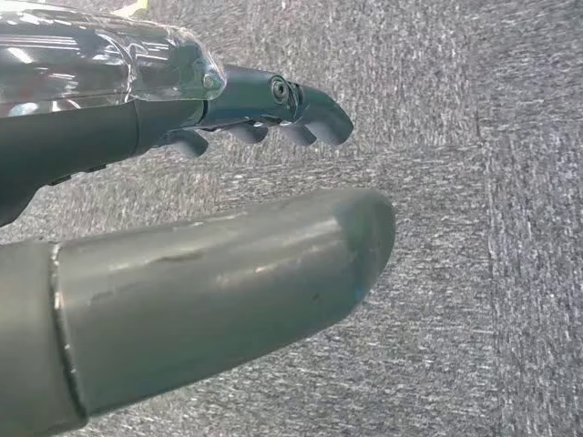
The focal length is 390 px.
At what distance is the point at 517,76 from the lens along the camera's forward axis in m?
0.488

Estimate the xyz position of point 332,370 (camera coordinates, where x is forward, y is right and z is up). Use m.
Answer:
(0.440, 0.044, -0.168)

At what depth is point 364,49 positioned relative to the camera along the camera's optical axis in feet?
1.879

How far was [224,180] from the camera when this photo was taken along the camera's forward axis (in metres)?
0.569

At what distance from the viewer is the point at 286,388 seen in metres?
0.449

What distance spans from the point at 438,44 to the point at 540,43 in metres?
0.115

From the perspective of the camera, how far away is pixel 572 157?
0.441 meters

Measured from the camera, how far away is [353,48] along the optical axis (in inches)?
22.85

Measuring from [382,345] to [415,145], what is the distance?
0.244 meters

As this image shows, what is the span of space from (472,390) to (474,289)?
0.099 metres

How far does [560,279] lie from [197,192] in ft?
1.479

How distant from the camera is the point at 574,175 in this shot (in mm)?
435

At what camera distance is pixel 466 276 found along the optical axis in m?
0.432

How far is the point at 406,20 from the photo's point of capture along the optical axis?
22.27 inches

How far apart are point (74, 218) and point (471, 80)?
2.074 feet

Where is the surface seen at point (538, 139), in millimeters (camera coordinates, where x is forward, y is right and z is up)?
(457, 274, 88)

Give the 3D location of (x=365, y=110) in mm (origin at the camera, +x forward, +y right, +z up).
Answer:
(539, 99, 146)

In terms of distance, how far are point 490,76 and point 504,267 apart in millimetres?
239
